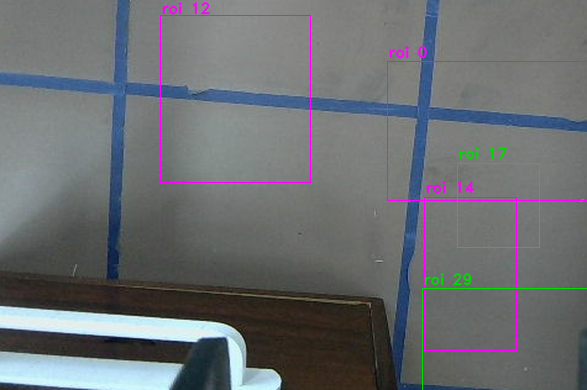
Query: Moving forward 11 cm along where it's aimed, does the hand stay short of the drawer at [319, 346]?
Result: Yep.
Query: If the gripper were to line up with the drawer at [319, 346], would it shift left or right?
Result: left
